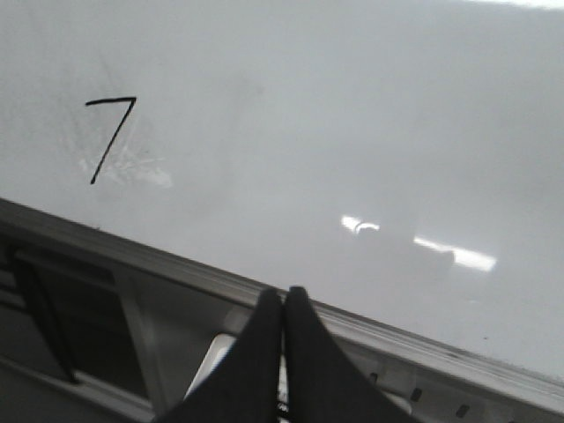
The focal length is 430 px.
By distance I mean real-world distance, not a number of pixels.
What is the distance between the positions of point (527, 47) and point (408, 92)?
0.235ft

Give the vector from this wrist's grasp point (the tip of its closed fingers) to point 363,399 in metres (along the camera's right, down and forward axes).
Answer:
(0.011, -0.003, -0.053)

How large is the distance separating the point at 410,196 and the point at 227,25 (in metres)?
0.177

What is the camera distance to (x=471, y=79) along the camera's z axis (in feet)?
0.885

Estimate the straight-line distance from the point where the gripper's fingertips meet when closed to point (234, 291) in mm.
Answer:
200

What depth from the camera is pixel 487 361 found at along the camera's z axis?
27.0 cm

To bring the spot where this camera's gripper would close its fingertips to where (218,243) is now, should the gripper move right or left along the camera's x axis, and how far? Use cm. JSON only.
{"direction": "left", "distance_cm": 5.0}

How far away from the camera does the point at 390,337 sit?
0.284 metres

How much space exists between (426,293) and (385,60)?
0.503 feet

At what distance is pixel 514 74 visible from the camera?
26.3cm

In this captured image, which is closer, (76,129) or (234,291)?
(234,291)

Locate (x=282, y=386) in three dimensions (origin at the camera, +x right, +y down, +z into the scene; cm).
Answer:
(-0.1, 3.5, 8.2)

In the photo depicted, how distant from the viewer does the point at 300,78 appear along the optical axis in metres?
0.299

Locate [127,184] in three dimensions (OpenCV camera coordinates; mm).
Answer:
(-123, -14, 338)

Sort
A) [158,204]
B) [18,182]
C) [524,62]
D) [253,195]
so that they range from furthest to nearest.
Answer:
[18,182] → [158,204] → [253,195] → [524,62]

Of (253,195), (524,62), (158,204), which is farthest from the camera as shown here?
(158,204)

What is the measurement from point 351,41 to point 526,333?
21.4 cm

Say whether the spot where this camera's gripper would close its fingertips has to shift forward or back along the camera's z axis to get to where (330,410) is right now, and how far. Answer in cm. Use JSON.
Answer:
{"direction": "back", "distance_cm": 5.5}

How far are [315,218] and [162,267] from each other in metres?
0.123

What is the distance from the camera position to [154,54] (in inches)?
12.95

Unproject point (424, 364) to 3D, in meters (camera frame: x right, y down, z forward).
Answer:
(0.088, 0.103, 0.277)

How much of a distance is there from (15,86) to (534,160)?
1.294ft

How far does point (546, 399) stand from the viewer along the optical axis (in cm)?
25.8

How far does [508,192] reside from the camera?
266 millimetres

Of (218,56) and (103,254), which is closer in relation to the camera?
(218,56)

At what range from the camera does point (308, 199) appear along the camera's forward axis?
29.9 centimetres
